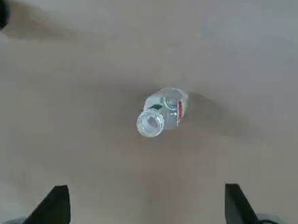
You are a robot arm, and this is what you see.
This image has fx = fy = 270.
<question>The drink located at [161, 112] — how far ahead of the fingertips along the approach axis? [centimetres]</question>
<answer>25.6 centimetres</answer>
